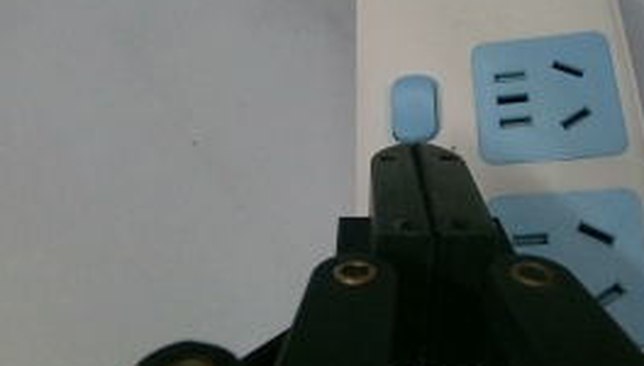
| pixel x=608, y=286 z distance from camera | 11.1 centimeters |
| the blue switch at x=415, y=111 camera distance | 13.4 centimeters |
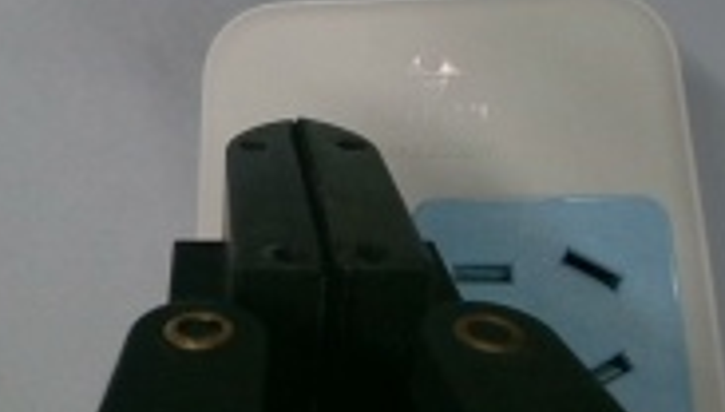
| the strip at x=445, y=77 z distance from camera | 13.1 centimeters |
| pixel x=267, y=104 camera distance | 13.1 centimeters |
